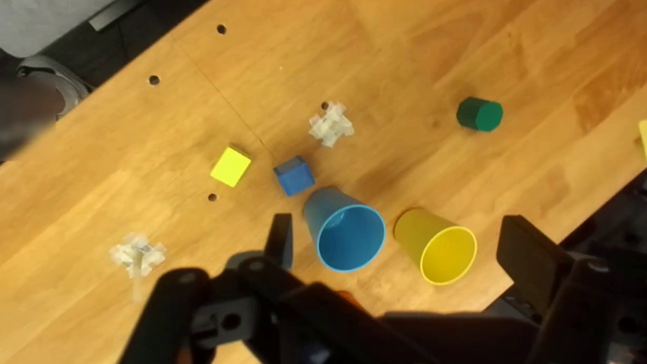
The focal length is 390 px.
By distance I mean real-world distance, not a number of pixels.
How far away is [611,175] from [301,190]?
53.4 cm

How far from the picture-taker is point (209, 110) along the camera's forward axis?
392 millimetres

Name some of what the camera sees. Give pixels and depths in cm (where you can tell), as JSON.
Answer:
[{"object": "red-orange cup", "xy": [350, 297]}, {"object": "blue cup", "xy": [328, 211], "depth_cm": 39.4}, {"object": "yellow cup", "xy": [420, 233], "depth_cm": 45.7}]

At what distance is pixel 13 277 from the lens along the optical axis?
38.3cm

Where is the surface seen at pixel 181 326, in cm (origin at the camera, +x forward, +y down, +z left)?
(8.9, 3.3, 3.3)

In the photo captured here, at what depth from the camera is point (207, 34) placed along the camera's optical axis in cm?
36.8

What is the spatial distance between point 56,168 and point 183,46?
0.166 metres

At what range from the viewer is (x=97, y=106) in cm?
35.8

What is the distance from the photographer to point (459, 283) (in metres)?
0.594

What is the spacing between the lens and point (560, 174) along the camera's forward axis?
23.22 inches

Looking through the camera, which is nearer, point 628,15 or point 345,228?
point 345,228

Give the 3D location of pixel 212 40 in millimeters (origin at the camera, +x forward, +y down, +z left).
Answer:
(371, -136, 107)

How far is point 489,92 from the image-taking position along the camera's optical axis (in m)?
0.497

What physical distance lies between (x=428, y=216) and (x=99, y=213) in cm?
36.7

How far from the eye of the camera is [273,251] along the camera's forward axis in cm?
12.5

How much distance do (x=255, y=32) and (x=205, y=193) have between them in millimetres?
176

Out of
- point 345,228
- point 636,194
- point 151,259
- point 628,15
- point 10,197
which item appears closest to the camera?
point 10,197
